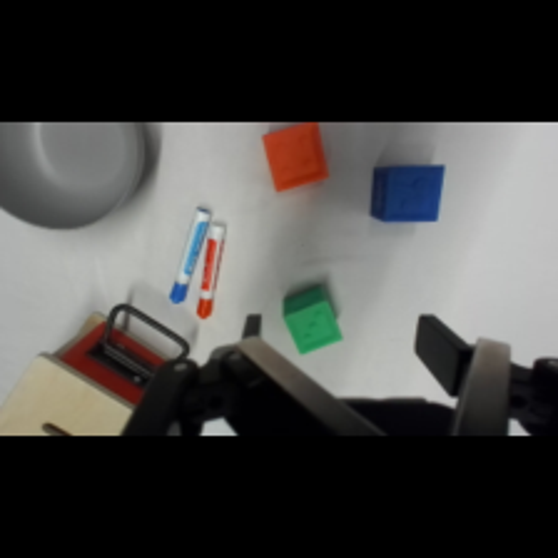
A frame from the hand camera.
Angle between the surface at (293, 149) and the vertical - 87 deg
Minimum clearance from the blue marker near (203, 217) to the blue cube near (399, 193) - 18.2 centimeters
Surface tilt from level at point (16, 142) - 35 deg
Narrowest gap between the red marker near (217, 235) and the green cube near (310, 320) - 8.6 centimeters
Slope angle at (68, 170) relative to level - 3 deg
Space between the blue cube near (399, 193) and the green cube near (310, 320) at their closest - 9.8 centimeters
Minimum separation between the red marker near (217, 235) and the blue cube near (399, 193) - 16.6 centimeters
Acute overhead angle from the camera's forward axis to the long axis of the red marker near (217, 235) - 11 deg
